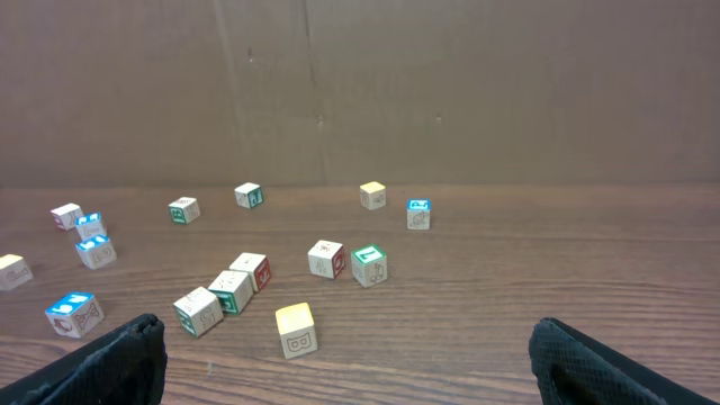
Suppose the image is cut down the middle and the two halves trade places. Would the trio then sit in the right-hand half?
yes
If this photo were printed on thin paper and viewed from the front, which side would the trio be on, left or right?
left
